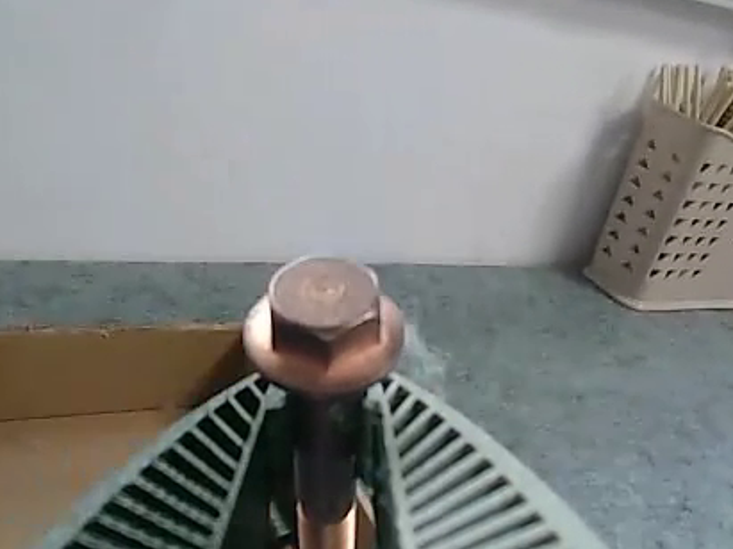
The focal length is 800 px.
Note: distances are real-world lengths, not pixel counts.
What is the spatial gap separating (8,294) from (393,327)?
41.0 cm

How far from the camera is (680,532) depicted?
43.8 centimetres

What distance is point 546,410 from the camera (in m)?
0.509

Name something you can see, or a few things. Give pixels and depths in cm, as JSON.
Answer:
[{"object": "copper-coloured bolt", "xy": [327, 319], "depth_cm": 9.8}]

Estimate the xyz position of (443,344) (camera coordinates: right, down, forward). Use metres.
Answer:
(0.052, 0.048, 0.547)

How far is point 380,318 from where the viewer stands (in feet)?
0.345

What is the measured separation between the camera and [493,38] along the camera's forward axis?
1.903 feet

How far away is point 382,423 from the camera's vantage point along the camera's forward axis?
10.8cm

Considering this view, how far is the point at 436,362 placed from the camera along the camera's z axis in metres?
0.522

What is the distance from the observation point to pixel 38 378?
0.363m

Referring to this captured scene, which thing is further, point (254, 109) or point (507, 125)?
point (507, 125)

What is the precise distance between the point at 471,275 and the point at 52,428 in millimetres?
379

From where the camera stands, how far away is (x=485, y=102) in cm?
60.7

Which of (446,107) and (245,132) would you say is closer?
(245,132)

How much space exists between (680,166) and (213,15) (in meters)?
0.381

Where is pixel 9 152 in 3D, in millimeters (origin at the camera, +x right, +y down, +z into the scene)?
(-206, -70, 457)

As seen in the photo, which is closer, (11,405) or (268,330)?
(268,330)

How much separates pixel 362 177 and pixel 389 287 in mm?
85
